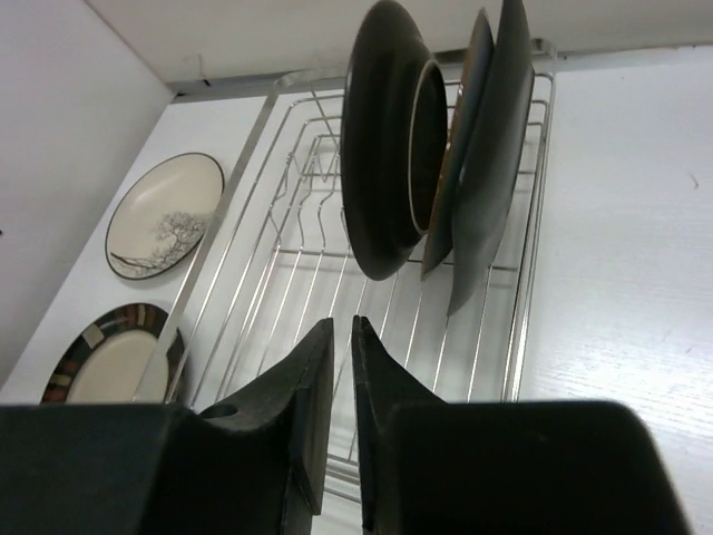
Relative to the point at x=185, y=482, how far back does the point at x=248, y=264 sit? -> approximately 0.504 m
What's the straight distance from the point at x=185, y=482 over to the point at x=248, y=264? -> approximately 0.518 m
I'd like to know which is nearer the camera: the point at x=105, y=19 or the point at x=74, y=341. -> the point at x=74, y=341
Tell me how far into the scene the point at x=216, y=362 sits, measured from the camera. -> approximately 0.497 m
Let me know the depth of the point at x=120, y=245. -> approximately 0.652 m
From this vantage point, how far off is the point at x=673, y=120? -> approximately 0.430 m
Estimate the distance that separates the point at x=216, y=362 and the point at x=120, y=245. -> approximately 0.285 m
